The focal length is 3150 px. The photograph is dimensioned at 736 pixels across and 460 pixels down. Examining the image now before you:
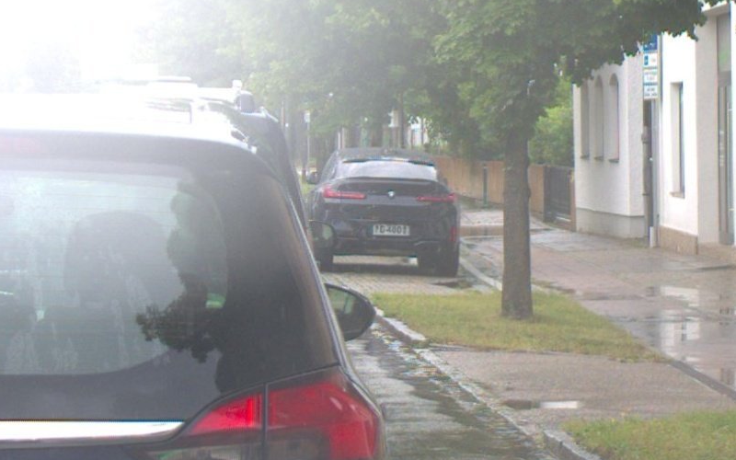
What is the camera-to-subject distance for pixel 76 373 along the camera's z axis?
209 inches

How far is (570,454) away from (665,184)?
35546mm

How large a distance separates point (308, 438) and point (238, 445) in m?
0.18

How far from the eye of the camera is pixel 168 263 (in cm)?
545

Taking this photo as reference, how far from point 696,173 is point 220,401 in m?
41.4

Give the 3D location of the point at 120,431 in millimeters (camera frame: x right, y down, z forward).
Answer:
(-410, 332, 5225)

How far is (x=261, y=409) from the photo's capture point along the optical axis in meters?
5.31

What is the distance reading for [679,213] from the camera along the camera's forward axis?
171 feet

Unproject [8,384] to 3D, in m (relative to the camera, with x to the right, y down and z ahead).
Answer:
(-0.61, 0.26, 5.32)

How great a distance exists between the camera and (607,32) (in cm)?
2645

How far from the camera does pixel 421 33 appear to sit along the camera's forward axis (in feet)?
171

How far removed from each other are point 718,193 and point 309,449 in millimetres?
38934

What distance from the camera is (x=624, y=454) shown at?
50.6ft

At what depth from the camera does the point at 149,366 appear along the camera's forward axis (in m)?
5.33

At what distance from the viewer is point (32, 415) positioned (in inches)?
209

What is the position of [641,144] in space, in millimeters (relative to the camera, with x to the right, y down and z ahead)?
(4719, -1455, 54763)
